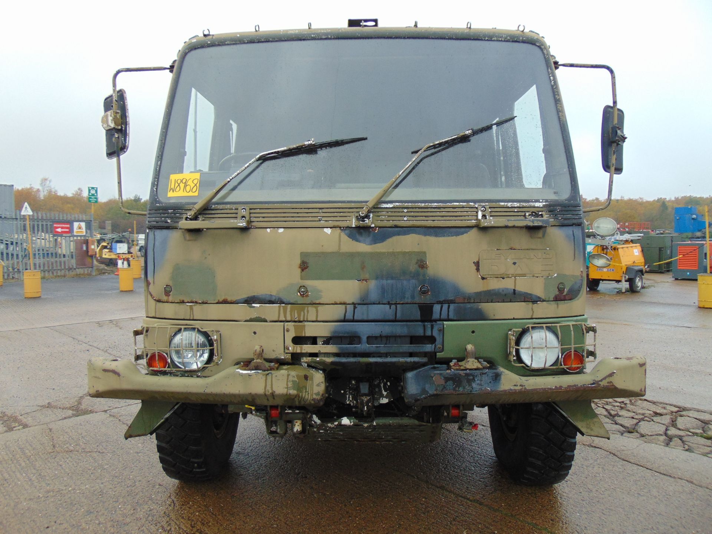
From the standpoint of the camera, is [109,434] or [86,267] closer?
[109,434]

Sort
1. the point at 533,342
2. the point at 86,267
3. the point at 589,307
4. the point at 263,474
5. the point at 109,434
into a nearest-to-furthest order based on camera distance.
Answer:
the point at 533,342 < the point at 263,474 < the point at 109,434 < the point at 589,307 < the point at 86,267

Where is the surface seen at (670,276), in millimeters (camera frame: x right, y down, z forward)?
(13274, 399, 21578)

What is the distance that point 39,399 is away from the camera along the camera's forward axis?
16.6 feet

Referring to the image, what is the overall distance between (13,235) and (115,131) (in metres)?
18.2

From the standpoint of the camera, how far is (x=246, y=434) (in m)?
4.15

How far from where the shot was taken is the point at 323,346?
2.60m

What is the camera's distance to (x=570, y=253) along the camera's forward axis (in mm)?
2688

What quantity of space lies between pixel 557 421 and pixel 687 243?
766 inches

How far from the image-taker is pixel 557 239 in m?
2.69

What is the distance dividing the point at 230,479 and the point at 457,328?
1.84 metres

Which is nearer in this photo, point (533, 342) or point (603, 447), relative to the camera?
point (533, 342)

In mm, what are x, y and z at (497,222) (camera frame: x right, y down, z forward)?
(729, -228, 2637)

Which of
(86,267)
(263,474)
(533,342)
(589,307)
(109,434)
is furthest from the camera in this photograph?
(86,267)

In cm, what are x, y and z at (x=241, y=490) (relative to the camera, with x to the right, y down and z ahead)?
(-71, 138, 317)

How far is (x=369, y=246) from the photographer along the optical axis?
2627 millimetres

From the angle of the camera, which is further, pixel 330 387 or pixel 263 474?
pixel 263 474

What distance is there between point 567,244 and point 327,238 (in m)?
1.26

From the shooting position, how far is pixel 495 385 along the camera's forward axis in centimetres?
242

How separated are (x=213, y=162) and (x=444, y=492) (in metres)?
2.41

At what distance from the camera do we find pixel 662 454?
3.67 m

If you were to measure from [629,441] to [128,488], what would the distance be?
360 centimetres

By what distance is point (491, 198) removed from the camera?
2.74m
